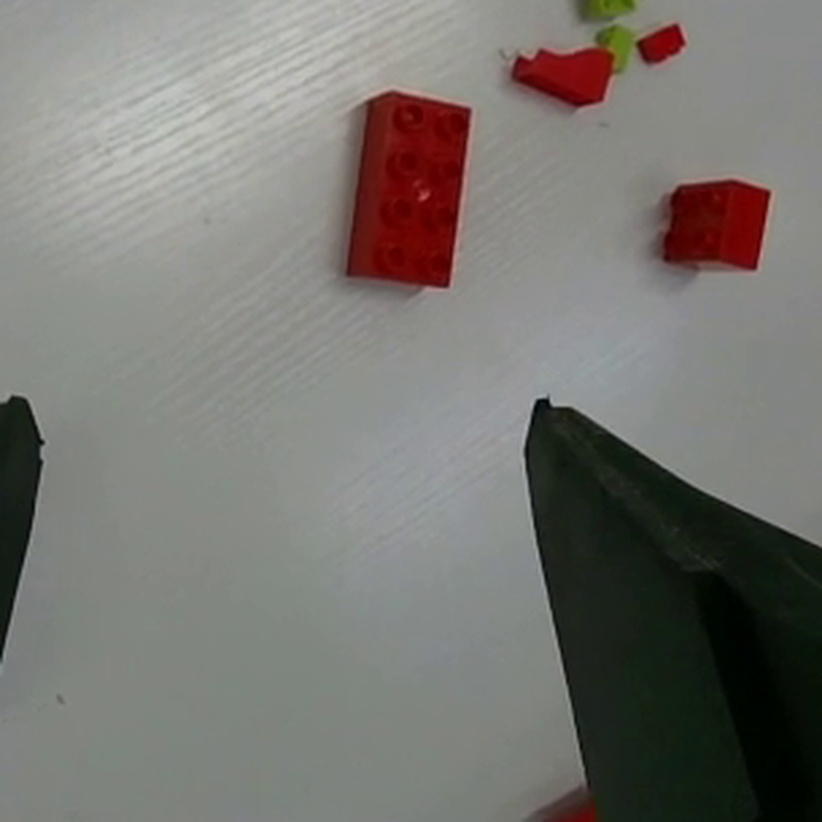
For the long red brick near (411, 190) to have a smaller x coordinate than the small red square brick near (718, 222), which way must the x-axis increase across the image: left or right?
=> right
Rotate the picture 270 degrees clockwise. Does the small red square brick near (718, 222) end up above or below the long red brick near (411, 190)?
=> above
